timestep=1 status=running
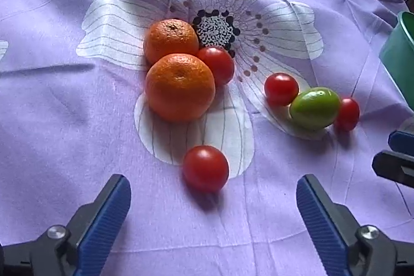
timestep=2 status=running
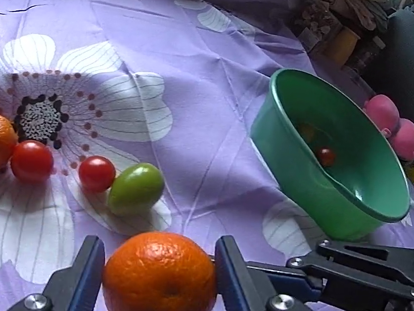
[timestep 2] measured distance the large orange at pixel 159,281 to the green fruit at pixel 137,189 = 111 mm
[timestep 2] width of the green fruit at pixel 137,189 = 43 mm
